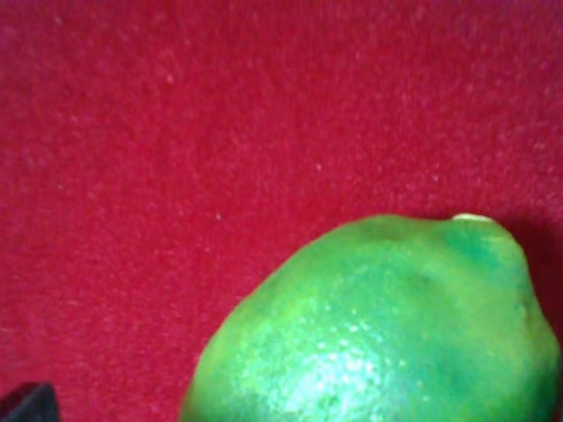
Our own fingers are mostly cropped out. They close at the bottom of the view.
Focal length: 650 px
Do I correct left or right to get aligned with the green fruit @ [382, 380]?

Right

